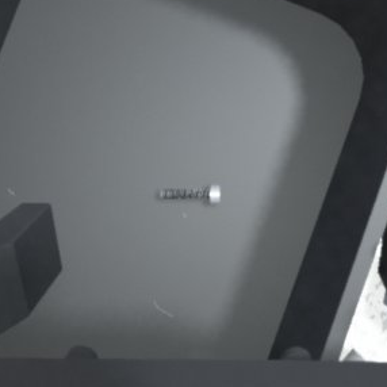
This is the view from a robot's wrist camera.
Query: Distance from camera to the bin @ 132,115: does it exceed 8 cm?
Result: yes
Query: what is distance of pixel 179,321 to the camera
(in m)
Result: Close to 0.175 m.
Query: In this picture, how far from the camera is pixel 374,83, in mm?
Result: 154 mm from the camera.
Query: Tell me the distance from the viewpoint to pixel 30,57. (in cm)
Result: 17.7 cm.
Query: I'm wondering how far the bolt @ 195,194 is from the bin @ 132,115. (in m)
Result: About 0.039 m.
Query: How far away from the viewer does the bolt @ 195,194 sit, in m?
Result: It's 0.168 m away.
